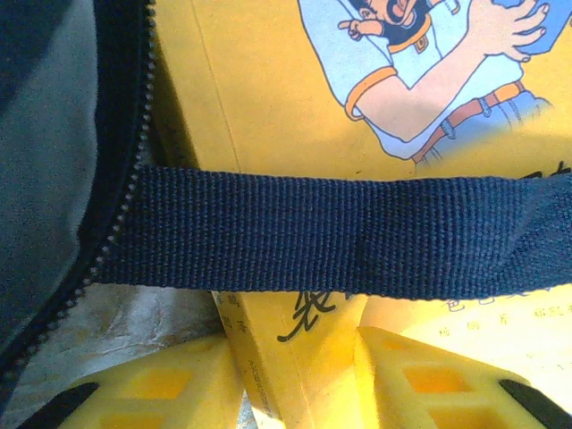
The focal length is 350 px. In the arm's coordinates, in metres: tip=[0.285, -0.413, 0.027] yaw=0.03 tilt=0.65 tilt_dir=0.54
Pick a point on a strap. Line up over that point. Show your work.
Strap: pixel (340, 232)
Spot straight below the gripper: (291, 344)
Gap right in the picture ≈ 0.001 m
Gap up in the picture ≈ 0.033 m
Picture right, in the arm's axes = (cos(yaw), sin(yaw)) = (cos(0.03), sin(0.03)) = (1.000, 0.030)
Picture up, in the arm's axes = (-sin(yaw), cos(yaw)) = (-0.030, 1.000)
Move = gap right × picture right + gap up × picture up = 0.001 × (1.000, 0.030) + 0.033 × (-0.030, 1.000) = (0.000, 0.033) m
New position = tip + move = (0.285, -0.413) + (0.000, 0.033) = (0.285, -0.380) m
Length of the move = √(0.000² + 0.033²) = 0.033 m
Lined up already (within 0.02 m)? 0.033 ≥ 0.02, so no
